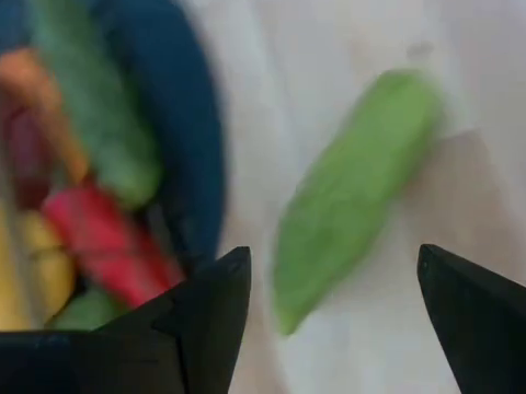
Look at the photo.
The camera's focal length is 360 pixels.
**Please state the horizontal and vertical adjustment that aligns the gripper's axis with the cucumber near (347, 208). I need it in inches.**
Right by 0.4 inches / up by 0.0 inches

